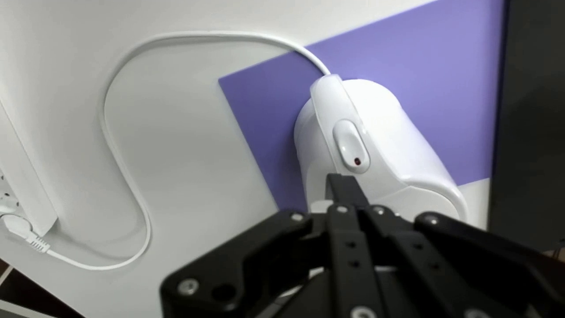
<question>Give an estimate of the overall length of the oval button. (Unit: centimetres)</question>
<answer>4.0 cm.</answer>
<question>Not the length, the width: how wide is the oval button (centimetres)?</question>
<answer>1.6 cm.</answer>
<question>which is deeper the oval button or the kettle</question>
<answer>The kettle.</answer>
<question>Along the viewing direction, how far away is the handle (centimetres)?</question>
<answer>24.5 cm.</answer>
